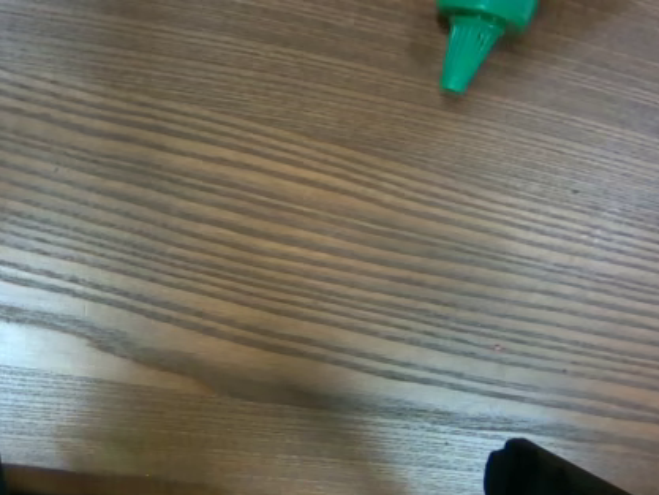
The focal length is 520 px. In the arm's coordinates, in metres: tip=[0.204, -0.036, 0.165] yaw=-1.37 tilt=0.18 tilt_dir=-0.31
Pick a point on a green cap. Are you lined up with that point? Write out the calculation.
Green cap: pixel (473, 46)
Where the gripper would land: (221, 248)
Error right in the image ≈ 0.113 m
Error up in the image ≈ 0.096 m
Image right, in the arm's axes = (cos(yaw), sin(yaw)) = (cos(-1.37), sin(-1.37)) = (0.199, -0.980)
Image up, in the arm's axes = (-sin(yaw), cos(yaw)) = (0.980, 0.199)
Move = error right · image right + error up · image up = 0.113 · (0.199, -0.980) + 0.096 · (0.980, 0.199) = (0.117, -0.092) m
Target = tip + move = (0.204, -0.036) + (0.117, -0.092) = (0.321, -0.128) m
Distance to move = √(0.117² + (-0.092)²) = 0.149 m
Lined up (within 0.02 m)? 0.149 ≥ 0.02, so no
